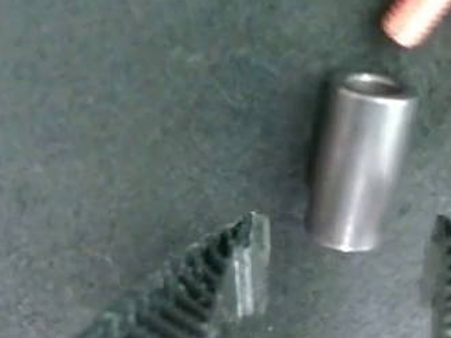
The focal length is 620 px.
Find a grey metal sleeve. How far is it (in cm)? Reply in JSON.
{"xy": [360, 160], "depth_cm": 12.4}
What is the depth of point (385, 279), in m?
0.154
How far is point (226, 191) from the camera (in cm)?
14.3
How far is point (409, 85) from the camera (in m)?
0.133
